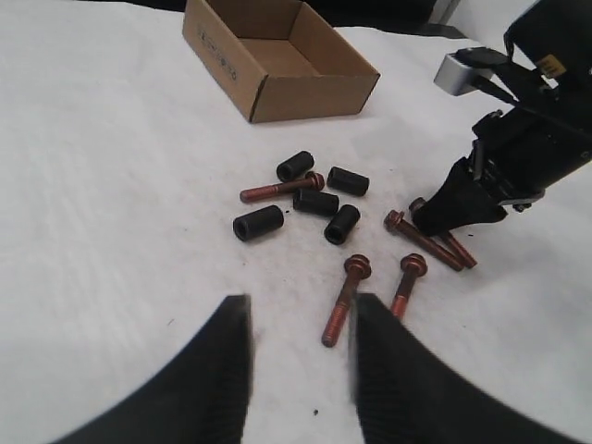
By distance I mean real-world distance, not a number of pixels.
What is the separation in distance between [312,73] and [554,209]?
30.2cm

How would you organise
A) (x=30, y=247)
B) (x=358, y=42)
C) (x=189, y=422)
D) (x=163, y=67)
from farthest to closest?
1. (x=358, y=42)
2. (x=163, y=67)
3. (x=30, y=247)
4. (x=189, y=422)

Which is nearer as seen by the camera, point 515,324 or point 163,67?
point 515,324

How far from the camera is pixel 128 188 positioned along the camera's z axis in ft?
1.012

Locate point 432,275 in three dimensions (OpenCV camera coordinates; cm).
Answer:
(10.4, 5.6, 35.2)

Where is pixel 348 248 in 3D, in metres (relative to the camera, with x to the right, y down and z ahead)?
(0.038, 0.034, 0.341)

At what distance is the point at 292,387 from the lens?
0.250 metres

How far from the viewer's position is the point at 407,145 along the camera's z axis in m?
0.481

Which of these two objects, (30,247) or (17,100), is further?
(17,100)

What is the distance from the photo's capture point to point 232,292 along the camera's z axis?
27.8 cm

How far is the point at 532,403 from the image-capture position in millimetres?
299

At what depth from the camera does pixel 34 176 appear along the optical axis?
0.953 feet

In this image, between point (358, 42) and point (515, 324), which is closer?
point (515, 324)

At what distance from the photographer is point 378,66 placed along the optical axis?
1.977ft

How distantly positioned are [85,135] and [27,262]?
0.116 m

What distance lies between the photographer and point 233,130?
394 mm

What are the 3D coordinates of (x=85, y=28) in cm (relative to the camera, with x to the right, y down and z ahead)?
(-19.7, -16.2, 42.9)

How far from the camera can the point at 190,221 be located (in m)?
0.306

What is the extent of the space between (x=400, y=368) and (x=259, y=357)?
187 mm

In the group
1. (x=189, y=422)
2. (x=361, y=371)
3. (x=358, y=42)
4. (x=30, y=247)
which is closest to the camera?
(x=189, y=422)

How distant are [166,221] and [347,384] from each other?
0.151m

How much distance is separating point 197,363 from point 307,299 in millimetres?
215

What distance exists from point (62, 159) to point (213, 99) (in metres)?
0.151
